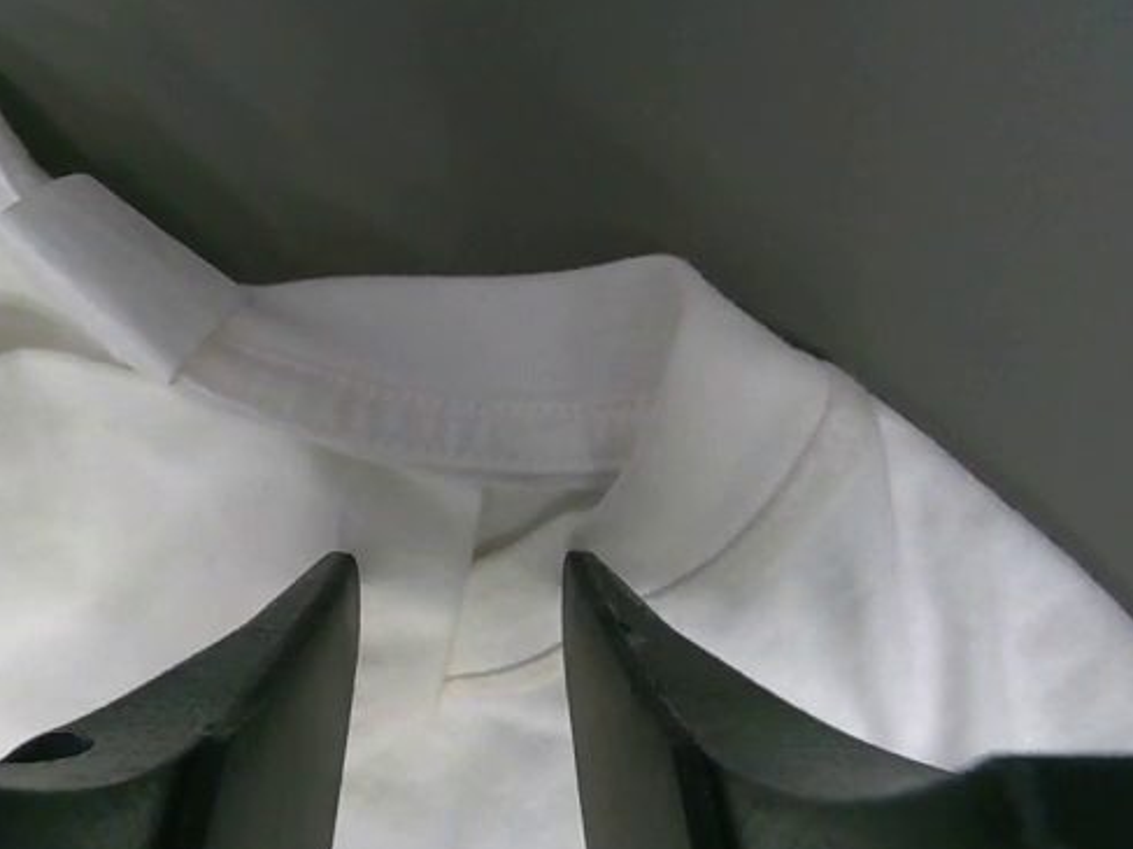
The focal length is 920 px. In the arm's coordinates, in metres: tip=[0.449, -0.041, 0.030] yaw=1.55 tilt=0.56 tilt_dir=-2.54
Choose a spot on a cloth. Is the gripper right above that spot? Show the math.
Cloth: pixel (45, 450)
Spot straight below the gripper: (460, 566)
Error right in the image ≈ -0.073 m
Error up in the image ≈ 0.013 m
Image right, in the arm's axes = (cos(yaw), sin(yaw)) = (cos(1.55), sin(1.55)) = (0.021, 1.000)
Image up, in the arm's axes = (-sin(yaw), cos(yaw)) = (-1.000, 0.021)
Move = error right × image right + error up × image up = -0.073 × (0.021, 1.000) + 0.013 × (-1.000, 0.021) = (-0.015, -0.073) m
Goal = tip + move = (0.449, -0.041) + (-0.015, -0.073) = (0.434, -0.114) m
Length of the move = √((-0.015)² + (-0.073)²) = 0.075 m
Lined up (within 0.02 m)? 0.075 ≥ 0.02, so no
